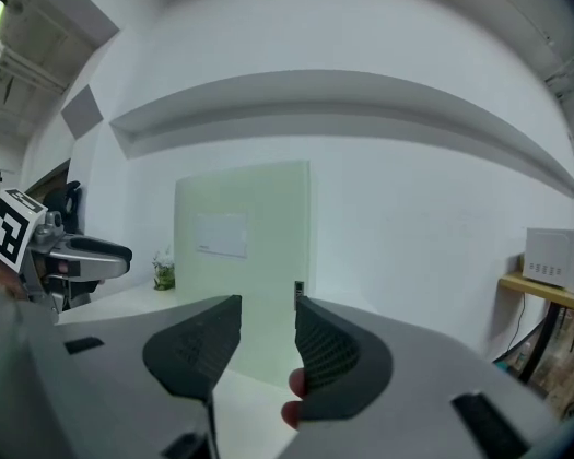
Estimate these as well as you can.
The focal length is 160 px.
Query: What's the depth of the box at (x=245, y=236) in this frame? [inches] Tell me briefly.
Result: The box at (x=245, y=236) sits about 8.3 inches away.
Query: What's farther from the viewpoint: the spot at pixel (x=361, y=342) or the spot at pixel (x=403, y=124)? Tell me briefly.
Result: The spot at pixel (x=403, y=124) is the more distant one.
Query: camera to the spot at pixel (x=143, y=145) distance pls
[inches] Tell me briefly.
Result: Its depth is about 23.2 inches.
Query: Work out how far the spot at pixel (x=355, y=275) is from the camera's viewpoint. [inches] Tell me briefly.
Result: Roughly 21.7 inches from the viewpoint.
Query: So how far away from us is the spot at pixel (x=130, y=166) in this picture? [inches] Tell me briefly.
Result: About 23.5 inches from the camera.
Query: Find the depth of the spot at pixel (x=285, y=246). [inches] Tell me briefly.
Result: About 7.8 inches from the camera.
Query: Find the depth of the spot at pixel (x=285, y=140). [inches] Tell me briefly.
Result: 21.8 inches, roughly.
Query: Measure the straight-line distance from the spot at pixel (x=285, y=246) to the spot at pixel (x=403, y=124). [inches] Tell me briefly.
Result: Around 29.0 inches, point to point.
